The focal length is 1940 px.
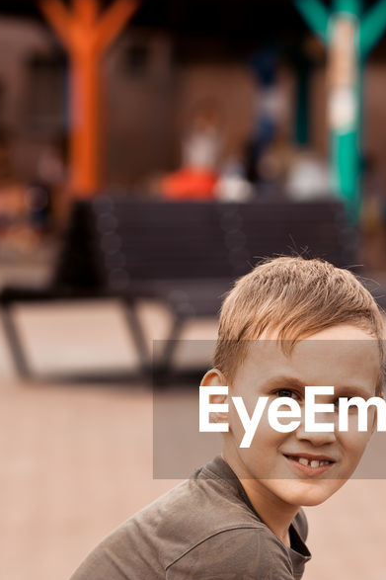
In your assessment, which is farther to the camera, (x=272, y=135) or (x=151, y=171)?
(x=151, y=171)

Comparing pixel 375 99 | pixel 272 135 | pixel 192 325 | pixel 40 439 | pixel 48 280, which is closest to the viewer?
pixel 40 439

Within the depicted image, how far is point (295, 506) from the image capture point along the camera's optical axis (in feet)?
6.56

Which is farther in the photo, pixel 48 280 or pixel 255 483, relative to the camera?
pixel 48 280

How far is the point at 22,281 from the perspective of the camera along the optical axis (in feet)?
76.7

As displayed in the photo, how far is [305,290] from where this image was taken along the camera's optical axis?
191cm

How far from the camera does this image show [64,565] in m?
7.36

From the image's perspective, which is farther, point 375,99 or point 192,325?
point 375,99

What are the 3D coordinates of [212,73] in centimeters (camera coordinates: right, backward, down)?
(45, -4422, -488)

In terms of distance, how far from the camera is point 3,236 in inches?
1216

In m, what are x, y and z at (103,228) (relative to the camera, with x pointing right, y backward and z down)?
(-0.63, -13.64, -0.43)

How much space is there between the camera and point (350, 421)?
192cm

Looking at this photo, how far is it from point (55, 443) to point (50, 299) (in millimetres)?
3101

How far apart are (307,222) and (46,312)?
6.12 metres

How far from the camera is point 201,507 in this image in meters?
1.99

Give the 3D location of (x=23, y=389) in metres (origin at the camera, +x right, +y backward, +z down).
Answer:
(-1.14, -13.05, 0.67)

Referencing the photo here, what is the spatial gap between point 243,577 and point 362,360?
0.81 ft

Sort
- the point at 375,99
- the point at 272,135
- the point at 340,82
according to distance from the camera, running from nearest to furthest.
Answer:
the point at 340,82, the point at 272,135, the point at 375,99

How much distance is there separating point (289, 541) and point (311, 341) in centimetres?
32

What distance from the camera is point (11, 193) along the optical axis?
95.8 ft

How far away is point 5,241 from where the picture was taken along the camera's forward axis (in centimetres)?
3195

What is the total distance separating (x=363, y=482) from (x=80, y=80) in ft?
58.4

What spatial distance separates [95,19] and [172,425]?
83.8 ft
